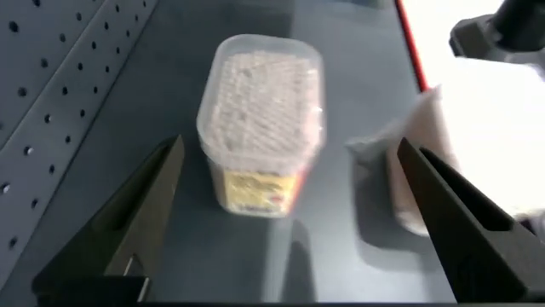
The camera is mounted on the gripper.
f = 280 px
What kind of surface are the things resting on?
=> They are resting on a smooth, dark grey surface.
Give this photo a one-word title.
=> Container
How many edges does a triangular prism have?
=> Nine edges
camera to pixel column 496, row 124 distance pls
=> Roughly 0.155 m from the viewpoint.
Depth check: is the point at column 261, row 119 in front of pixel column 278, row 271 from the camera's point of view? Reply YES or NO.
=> YES
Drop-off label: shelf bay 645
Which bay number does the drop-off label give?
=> The label gives shelf bay 645.
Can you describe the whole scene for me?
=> A clear-lidded container with a yellow and red label stands between two dark gripper fingers. A white object is blurred on the right, and a grey panel with rows of small holes is on the left.
